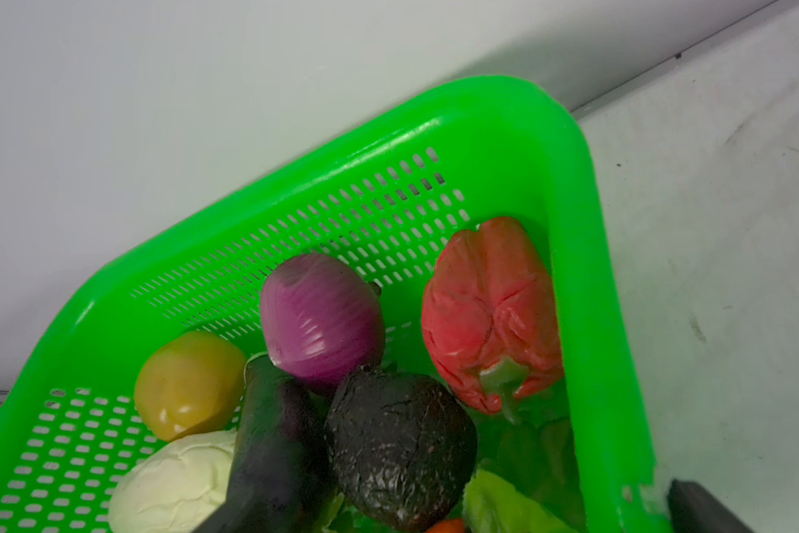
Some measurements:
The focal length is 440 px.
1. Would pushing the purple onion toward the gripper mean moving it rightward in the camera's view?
Yes.
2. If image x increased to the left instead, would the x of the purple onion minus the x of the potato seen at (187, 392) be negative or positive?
Negative.
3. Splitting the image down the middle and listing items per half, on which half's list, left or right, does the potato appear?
Left.
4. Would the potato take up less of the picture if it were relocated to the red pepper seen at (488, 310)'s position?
No.
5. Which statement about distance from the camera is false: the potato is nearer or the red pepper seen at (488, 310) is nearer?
The potato is nearer.
